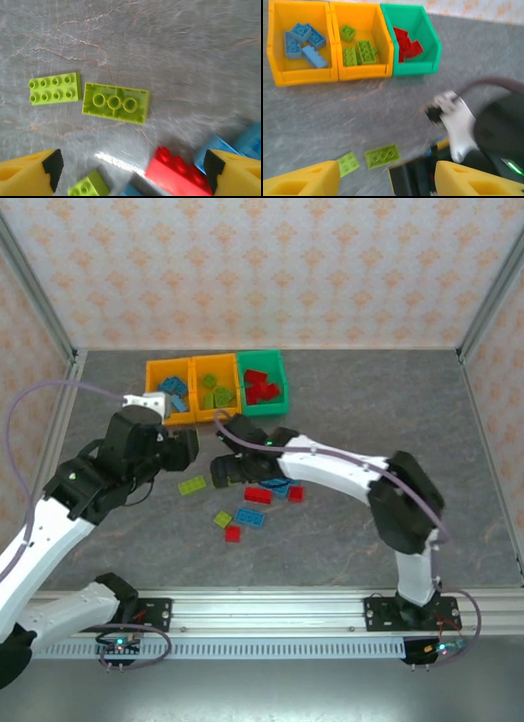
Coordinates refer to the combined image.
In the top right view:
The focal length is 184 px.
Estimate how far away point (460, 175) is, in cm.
7.3
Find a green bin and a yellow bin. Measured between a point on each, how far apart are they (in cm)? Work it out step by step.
Green bin: pixel (416, 69), depth ≈ 43.7 cm
Yellow bin: pixel (363, 73), depth ≈ 40.0 cm
Difference in the image plane ≈ 12.1 cm
Depth difference = 43.7 − 40.0 = 3.7 cm
Total distance = √(difference in the image plane² + depth difference²) = √(12.1² + 3.7²) = 12.7 cm
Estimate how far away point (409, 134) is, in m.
0.403
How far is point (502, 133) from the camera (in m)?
0.122
